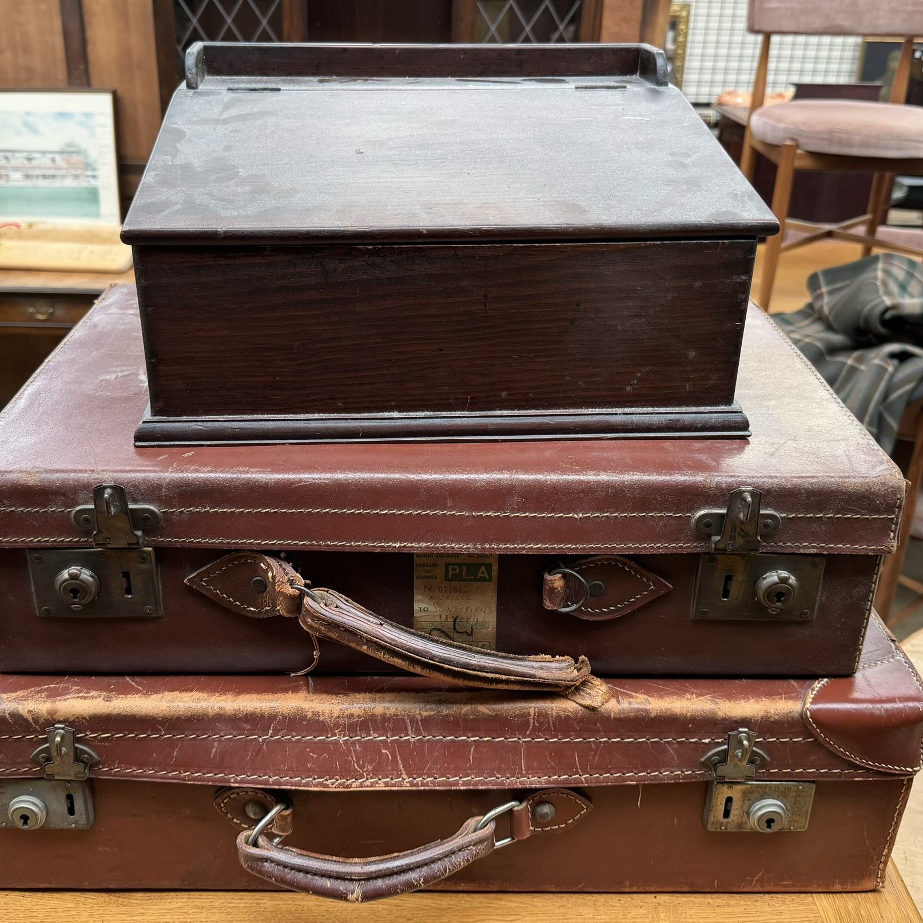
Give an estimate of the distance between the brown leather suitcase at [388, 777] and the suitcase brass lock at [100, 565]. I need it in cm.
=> 19.4 centimeters
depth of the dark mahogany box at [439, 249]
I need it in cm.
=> 82.1 centimeters
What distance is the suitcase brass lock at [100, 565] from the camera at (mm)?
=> 842 millimeters
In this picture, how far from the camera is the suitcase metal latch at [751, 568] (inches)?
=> 33.2 inches
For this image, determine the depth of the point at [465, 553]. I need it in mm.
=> 839 millimeters
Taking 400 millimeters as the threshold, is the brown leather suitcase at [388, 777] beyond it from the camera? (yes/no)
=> yes
